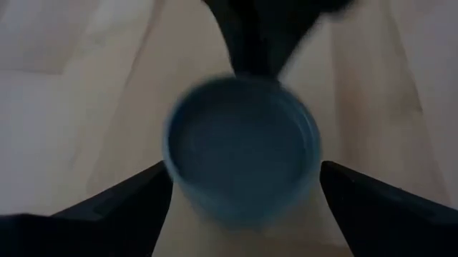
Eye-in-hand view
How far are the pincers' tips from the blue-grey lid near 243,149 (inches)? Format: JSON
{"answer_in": 0.6}
